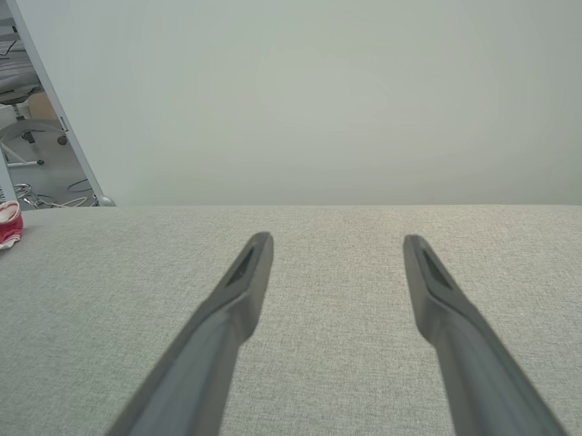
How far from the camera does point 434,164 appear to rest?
23.44 inches

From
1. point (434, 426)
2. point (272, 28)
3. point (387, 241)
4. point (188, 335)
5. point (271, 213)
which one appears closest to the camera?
point (188, 335)

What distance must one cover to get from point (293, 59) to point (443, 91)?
26.7 centimetres

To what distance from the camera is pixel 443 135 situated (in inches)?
22.18

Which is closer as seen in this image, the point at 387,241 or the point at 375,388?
the point at 375,388

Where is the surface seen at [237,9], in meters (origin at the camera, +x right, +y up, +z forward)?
(-0.091, 0.358, 0.562)

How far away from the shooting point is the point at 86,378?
26.5 centimetres

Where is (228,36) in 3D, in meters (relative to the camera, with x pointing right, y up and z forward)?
(-0.110, 0.325, 0.591)

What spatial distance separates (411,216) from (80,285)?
1.276ft

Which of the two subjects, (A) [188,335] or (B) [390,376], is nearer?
(A) [188,335]

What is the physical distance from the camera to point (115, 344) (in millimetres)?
289

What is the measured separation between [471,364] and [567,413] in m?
0.205

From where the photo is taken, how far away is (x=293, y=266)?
34.3 cm

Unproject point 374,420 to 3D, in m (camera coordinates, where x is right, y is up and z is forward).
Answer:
(0.053, -0.128, 0.202)

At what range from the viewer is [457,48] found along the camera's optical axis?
48.6 centimetres

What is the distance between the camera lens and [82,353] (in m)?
0.287

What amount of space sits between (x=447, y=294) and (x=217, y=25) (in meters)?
0.647

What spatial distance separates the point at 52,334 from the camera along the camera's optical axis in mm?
313

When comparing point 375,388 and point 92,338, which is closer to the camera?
point 375,388

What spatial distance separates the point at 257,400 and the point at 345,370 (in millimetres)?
64

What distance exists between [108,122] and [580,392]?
908 mm

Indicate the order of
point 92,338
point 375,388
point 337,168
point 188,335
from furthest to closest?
point 337,168, point 92,338, point 375,388, point 188,335

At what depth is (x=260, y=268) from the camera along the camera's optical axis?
9.7 cm
